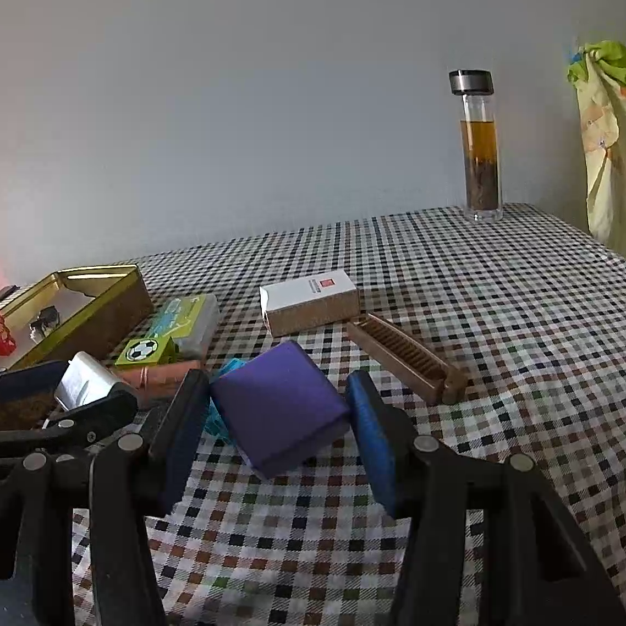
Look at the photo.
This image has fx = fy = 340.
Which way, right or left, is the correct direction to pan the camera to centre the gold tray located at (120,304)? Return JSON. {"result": "left"}
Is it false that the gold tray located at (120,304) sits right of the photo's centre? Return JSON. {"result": "yes"}
